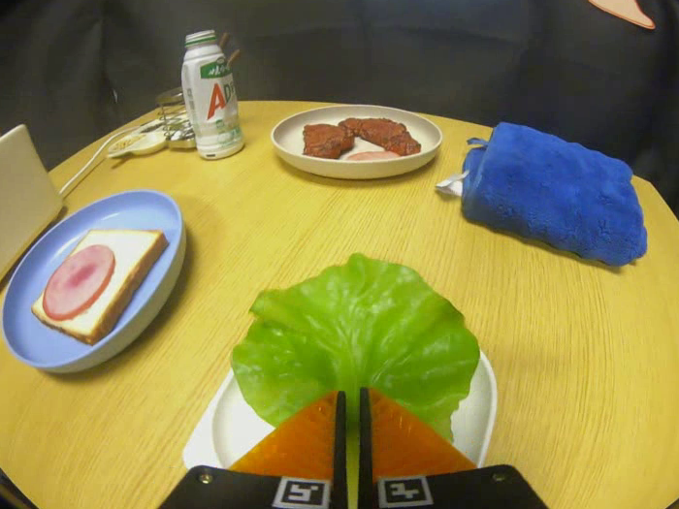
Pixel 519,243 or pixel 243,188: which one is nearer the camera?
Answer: pixel 519,243
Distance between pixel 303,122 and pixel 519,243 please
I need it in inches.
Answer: 13.0 in
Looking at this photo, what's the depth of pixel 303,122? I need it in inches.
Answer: 15.7 in
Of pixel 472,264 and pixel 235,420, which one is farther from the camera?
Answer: pixel 472,264
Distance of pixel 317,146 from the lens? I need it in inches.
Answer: 12.8 in
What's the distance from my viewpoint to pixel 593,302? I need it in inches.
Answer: 7.5 in
